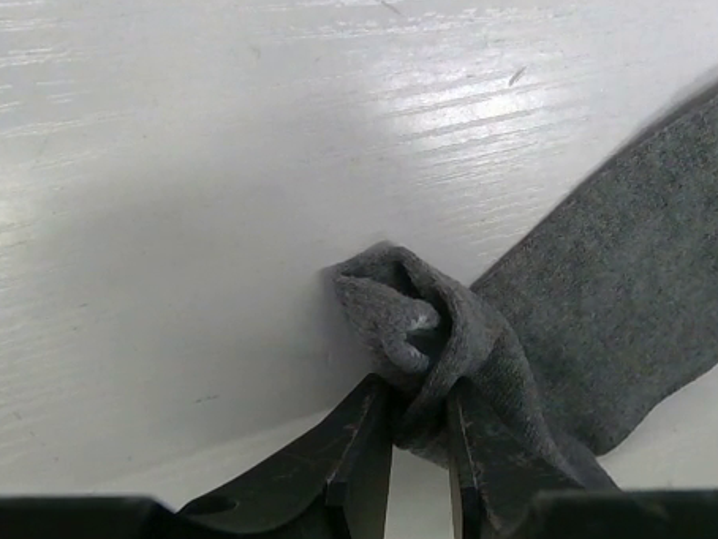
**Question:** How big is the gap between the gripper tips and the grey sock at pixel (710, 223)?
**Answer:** 9 cm

